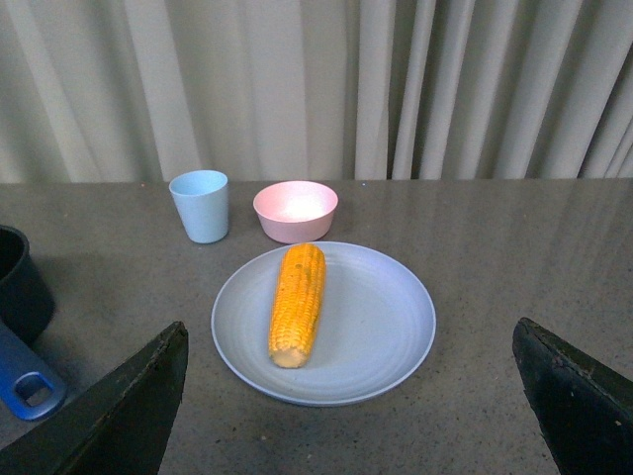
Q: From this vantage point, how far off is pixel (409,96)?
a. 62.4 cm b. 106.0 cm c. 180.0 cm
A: a
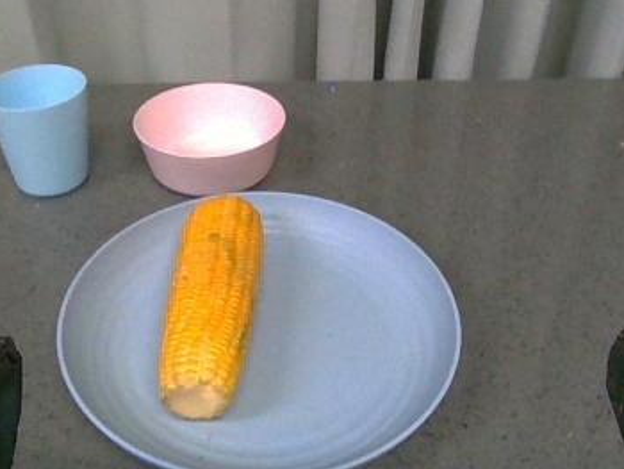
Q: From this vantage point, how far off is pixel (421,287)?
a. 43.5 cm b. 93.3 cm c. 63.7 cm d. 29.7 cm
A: a
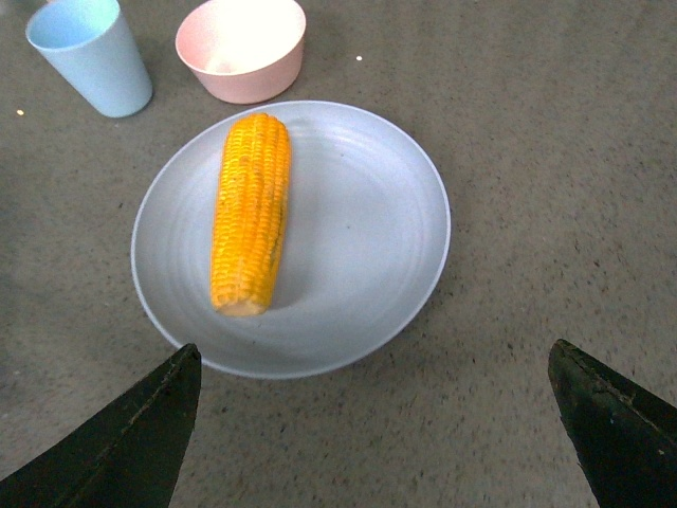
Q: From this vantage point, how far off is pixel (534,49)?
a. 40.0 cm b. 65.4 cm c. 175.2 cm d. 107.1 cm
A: a
